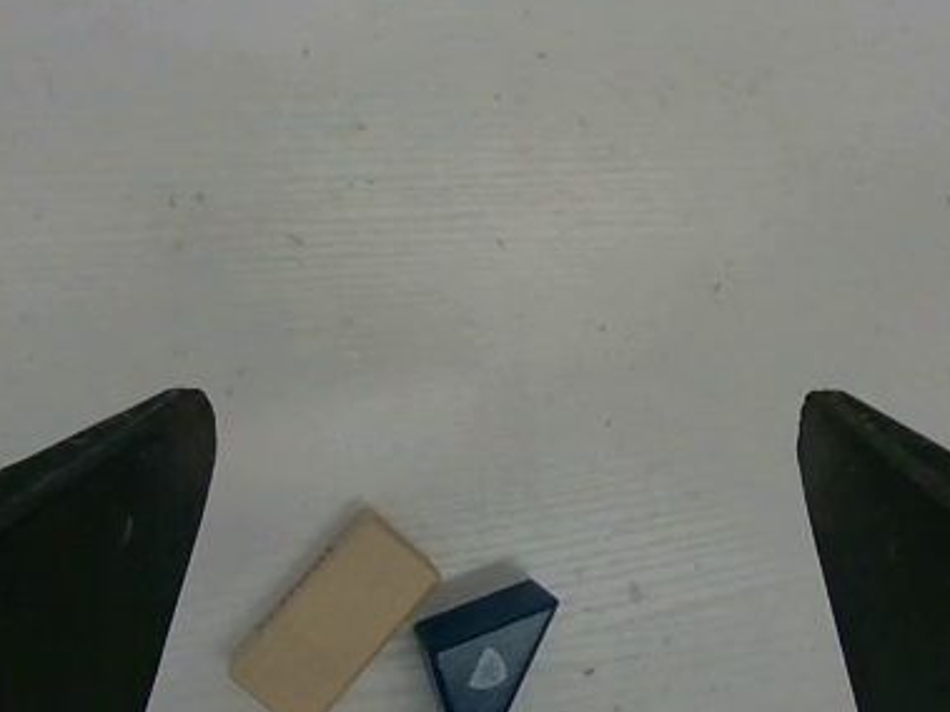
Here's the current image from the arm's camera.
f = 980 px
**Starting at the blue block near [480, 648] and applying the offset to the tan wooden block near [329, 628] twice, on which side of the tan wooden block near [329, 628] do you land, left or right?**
left

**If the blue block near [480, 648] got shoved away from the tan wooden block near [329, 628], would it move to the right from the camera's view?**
yes

